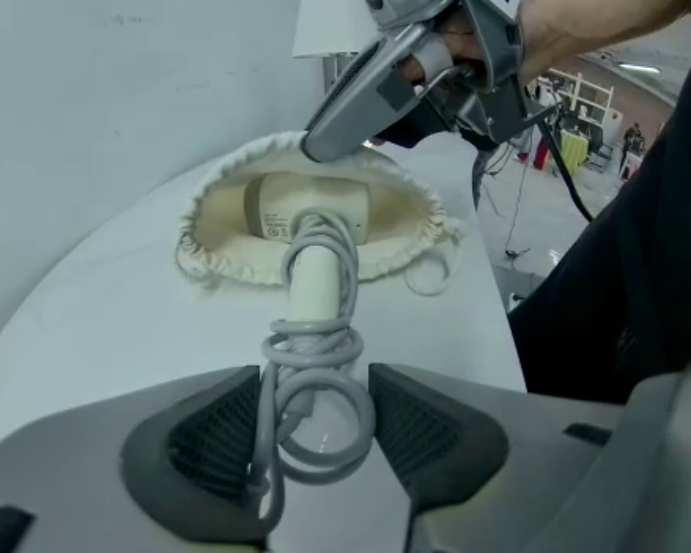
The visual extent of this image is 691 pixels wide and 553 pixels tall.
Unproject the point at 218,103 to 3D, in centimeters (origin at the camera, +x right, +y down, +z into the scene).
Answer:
(-28.9, -40.4, 41.7)

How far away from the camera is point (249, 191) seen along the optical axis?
167 mm

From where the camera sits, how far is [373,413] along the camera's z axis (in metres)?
0.092

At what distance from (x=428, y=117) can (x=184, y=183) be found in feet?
1.352

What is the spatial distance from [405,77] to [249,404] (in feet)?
0.581

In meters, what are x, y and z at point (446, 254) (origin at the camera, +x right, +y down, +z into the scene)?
(0.107, -0.022, 0.244)

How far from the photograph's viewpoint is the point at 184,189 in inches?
13.31

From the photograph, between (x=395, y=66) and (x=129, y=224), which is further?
(x=129, y=224)

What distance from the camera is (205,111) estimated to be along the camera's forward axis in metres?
0.393

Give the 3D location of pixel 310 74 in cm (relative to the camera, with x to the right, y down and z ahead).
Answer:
(-12.2, -83.4, 77.6)

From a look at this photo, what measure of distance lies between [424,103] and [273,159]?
0.129 meters

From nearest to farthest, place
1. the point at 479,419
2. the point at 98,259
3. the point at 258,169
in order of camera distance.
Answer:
the point at 479,419 → the point at 258,169 → the point at 98,259

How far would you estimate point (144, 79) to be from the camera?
0.777 feet

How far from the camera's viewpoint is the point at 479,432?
0.165 ft

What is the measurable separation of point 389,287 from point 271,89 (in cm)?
74.6

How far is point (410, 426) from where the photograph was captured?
0.074 meters

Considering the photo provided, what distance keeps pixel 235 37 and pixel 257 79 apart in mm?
139

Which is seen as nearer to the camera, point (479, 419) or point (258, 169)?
point (479, 419)

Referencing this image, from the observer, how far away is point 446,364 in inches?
6.48

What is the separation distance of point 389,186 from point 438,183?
22.9 centimetres

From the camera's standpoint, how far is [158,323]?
0.554 feet

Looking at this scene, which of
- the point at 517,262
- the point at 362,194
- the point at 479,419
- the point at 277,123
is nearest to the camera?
the point at 479,419
